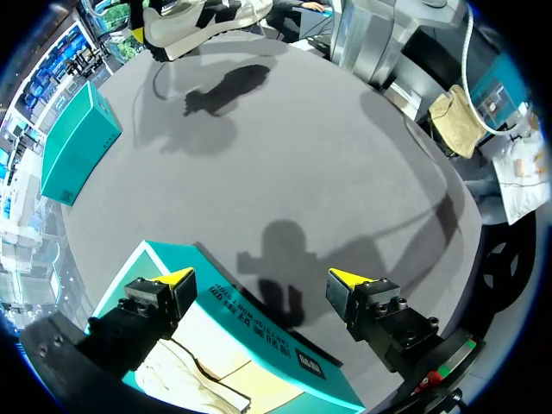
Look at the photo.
Input: Point (140, 180) is how far from the camera (centimeters)?
Output: 32.4
Input: distance point (140, 180) and point (222, 235)
[centimeters]
Output: 23.2
Input: What's the z-distance of point (132, 262) from the camera (centimeters)?
Output: 15.2
Input: Is the separation between point (222, 235) and the camera under 20 cm? Answer yes or no.
Output: no
Input: I'd like the distance from the camera to point (138, 169). [centimeters]
Output: 33.1
Input: Would you say point (221, 225) lies more than 20 cm from where the camera is? Answer yes or no.
Output: yes
Input: Point (273, 293) from point (164, 125), distance (centimeters)?
Output: 43.8
Input: Where along the depth axis is point (164, 125), counting from the camera (centimeters)?
Output: 35.8
